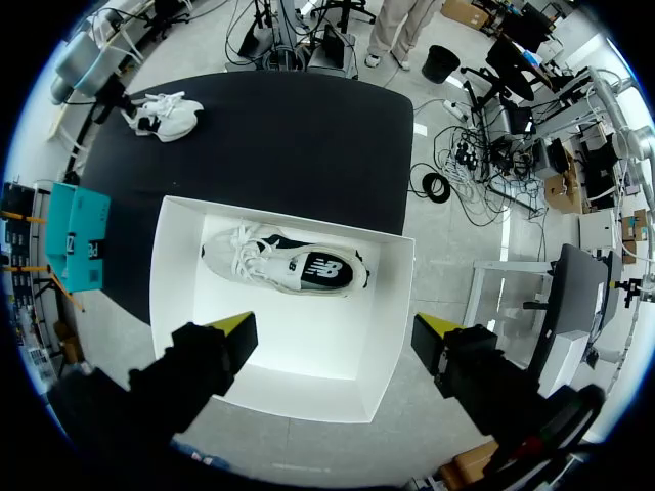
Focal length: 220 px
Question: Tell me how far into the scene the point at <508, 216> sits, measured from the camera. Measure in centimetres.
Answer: 125.5 cm.

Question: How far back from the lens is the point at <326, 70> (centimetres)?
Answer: Approximately 90.4 cm.

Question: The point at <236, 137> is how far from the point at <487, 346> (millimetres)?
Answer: Looks like 515 mm.

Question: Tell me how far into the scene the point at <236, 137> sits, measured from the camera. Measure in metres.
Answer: About 0.405 m.

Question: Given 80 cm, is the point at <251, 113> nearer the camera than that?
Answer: yes

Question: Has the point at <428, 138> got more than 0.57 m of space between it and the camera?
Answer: yes

